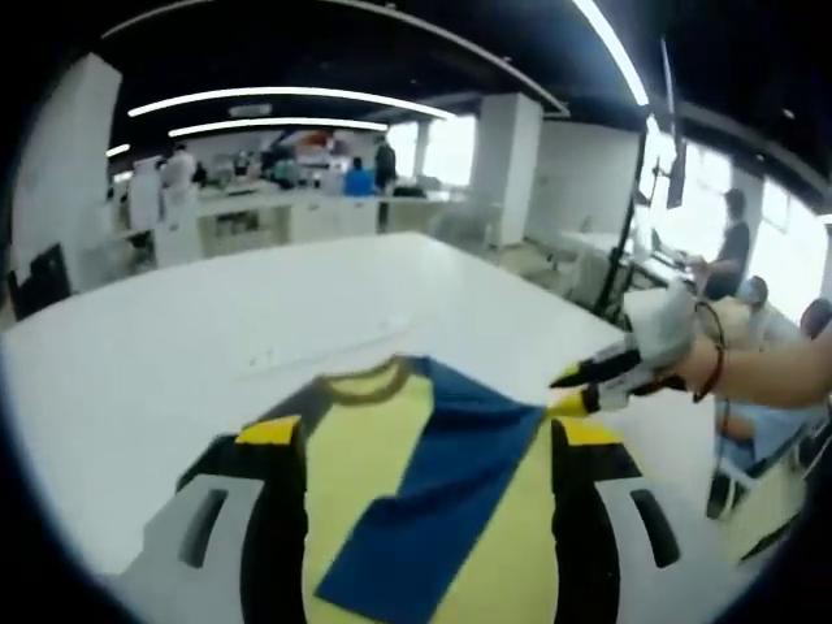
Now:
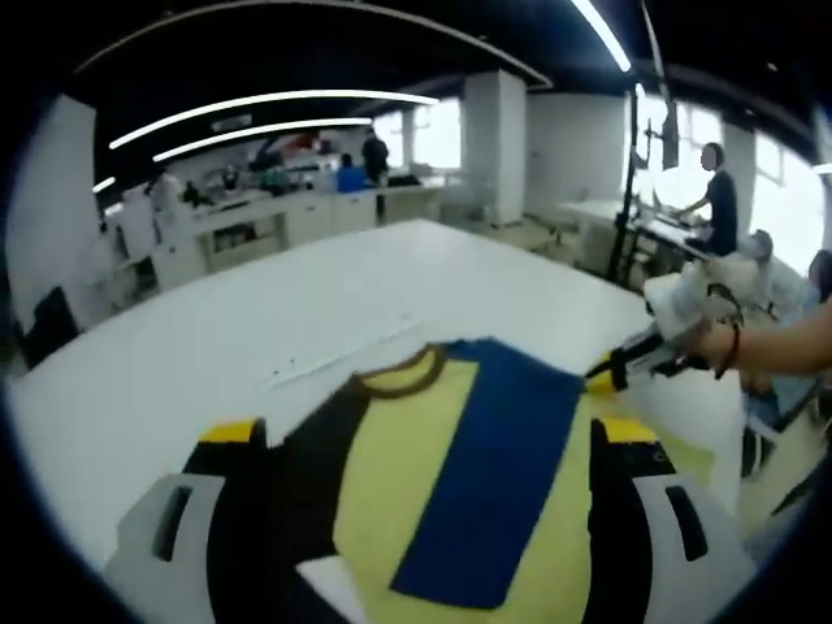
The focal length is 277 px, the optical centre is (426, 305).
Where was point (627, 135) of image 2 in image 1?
[632, 171]
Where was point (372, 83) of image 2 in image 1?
[391, 91]
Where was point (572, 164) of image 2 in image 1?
[579, 194]
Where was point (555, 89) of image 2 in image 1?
[571, 118]
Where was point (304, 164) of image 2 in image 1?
[316, 161]
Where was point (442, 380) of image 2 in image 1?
[403, 393]
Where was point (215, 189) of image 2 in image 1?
[224, 173]
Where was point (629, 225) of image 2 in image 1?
[623, 260]
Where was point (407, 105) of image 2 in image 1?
[424, 117]
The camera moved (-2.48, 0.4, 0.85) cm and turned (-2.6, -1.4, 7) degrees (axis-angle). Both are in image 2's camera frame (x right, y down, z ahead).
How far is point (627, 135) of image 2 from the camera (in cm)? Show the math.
In image 1: (632, 171)
Lens distortion: too large to triangulate
Depth: about 285.1 cm
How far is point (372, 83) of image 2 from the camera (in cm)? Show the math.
In image 1: (391, 91)
Lens distortion: too large to triangulate
Depth: about 394.3 cm
